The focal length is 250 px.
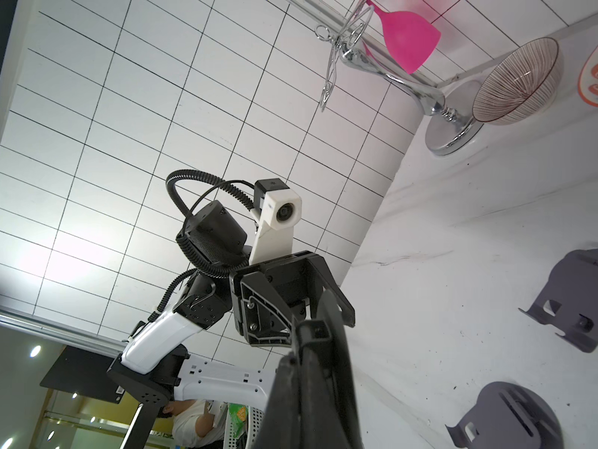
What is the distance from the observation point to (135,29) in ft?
1.983

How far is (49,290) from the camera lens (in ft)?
2.233

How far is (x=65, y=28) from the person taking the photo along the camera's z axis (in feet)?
1.917

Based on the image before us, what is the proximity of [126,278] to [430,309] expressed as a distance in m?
0.760

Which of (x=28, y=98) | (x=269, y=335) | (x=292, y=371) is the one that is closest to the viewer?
(x=292, y=371)

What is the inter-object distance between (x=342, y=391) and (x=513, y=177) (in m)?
0.440

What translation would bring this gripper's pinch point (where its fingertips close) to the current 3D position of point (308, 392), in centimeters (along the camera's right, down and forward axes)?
(0.2, -0.6, -2.3)

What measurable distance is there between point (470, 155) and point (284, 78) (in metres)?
0.483

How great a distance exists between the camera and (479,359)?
325 millimetres

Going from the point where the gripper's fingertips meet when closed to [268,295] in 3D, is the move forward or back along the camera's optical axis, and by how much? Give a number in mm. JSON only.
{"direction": "forward", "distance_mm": 141}

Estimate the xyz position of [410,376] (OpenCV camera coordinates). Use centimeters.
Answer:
(18.6, 23.4, 41.4)

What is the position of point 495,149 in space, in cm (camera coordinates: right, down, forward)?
(33.3, -11.9, 42.2)

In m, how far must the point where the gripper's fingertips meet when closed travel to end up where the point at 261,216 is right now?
0.177

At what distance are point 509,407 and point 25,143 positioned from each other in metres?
1.025

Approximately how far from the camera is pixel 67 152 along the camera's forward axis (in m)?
0.630

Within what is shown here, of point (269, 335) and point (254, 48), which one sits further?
point (254, 48)

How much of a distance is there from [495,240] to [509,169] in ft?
0.360

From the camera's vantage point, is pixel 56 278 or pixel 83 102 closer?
pixel 83 102

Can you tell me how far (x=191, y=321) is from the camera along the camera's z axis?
0.349m

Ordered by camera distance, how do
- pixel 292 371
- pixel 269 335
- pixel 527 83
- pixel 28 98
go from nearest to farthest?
pixel 292 371 < pixel 269 335 < pixel 527 83 < pixel 28 98

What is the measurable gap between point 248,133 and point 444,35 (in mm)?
499

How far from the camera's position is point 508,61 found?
0.389 m

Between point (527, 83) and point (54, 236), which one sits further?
point (54, 236)

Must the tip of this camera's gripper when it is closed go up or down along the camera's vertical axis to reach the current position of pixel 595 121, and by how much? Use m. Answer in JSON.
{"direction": "up", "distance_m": 0.167}

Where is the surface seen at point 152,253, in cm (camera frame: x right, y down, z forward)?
(-40.9, 7.5, 70.4)

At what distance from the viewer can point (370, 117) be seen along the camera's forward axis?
733mm

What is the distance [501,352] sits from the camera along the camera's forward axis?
0.306 meters
